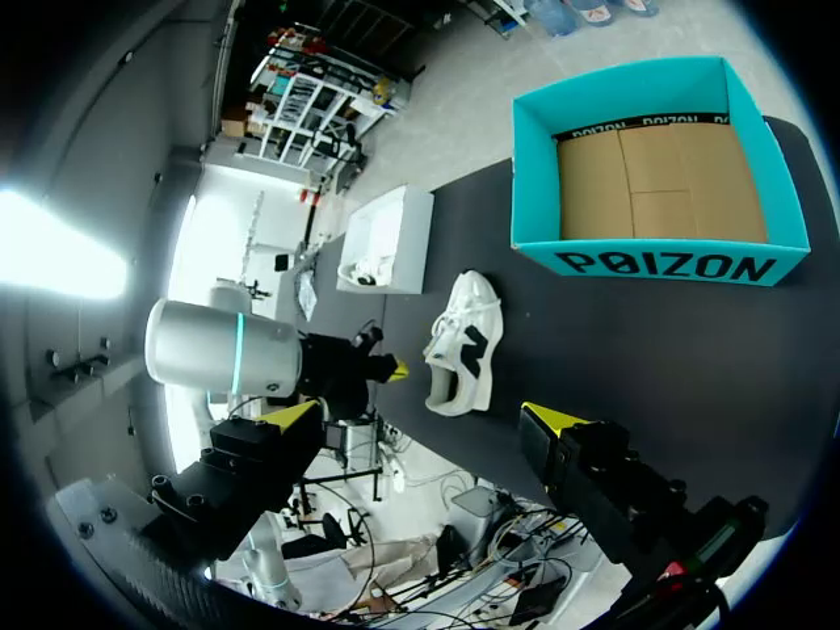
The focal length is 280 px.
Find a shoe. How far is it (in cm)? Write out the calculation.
Position in the image: (467, 328)
Endpoints: (450, 415), (476, 272)
Apparent span = sqrt((476 - 450)**2 + (415 - 272)**2) = 145 px
Real span ~ 27.9 cm
Distance = focal length * real span / apparent span = 280 * 27.9 / 145 = 53.9 cm
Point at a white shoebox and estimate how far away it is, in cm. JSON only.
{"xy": [403, 209], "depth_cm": 69.3}
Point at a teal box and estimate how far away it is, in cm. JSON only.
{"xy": [579, 110], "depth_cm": 33.3}
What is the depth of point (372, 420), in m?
2.136
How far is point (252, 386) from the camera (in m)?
0.259
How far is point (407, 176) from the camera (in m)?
2.473
